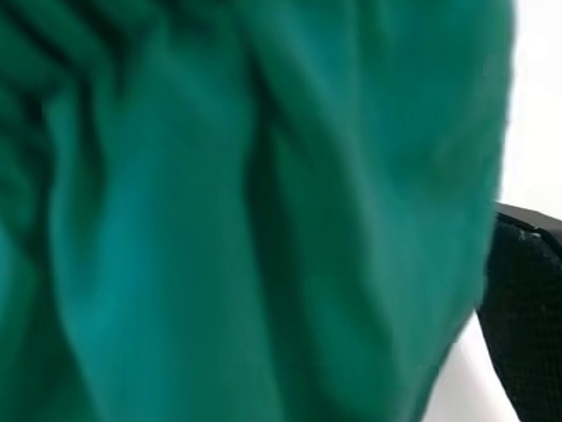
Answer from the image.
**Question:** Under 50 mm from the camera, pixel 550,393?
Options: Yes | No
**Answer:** No

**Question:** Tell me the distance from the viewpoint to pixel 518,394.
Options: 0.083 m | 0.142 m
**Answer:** 0.083 m

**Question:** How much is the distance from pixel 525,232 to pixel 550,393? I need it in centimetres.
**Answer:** 2.1 cm

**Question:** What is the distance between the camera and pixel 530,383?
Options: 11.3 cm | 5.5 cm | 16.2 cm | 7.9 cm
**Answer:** 7.9 cm

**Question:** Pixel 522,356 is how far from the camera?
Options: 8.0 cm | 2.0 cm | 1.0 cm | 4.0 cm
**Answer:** 8.0 cm

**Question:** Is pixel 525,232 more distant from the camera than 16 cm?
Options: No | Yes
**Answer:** No

